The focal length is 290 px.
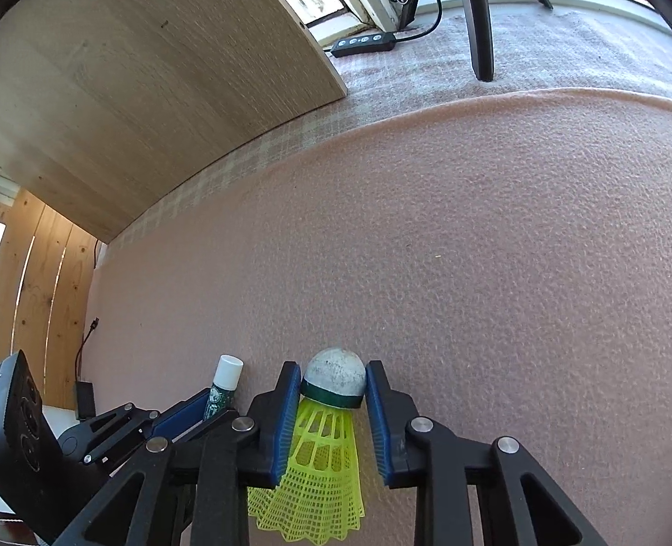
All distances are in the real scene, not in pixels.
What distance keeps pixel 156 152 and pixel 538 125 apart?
1.169 ft

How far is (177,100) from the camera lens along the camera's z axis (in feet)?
0.675

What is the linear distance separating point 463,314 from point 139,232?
16.75 inches

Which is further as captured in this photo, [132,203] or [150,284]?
[132,203]

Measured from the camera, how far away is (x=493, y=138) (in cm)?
13.6

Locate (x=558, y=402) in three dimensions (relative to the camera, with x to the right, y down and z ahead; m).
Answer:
(0.096, 0.053, 0.087)

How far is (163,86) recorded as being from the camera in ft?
0.619

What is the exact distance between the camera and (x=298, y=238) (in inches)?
7.24

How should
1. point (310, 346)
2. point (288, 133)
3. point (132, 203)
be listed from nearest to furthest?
point (310, 346)
point (288, 133)
point (132, 203)

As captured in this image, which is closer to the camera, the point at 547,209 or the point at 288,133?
the point at 547,209

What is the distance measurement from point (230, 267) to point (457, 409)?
18.0 cm

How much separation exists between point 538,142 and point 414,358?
0.458ft

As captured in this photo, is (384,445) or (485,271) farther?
(485,271)

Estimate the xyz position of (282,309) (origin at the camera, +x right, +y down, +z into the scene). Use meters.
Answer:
(-0.033, 0.022, 0.173)

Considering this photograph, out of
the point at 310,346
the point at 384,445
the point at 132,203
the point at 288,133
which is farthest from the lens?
the point at 132,203

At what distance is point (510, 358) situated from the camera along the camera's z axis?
0.105 metres

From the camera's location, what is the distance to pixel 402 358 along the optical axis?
5.08 inches

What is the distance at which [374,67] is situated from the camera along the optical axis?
0.674 feet

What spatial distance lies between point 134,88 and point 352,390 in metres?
0.313

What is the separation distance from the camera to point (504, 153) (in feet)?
0.429

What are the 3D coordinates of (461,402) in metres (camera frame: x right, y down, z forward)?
(0.056, 0.056, 0.109)

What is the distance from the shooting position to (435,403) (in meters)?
0.115

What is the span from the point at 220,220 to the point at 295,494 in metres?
0.219
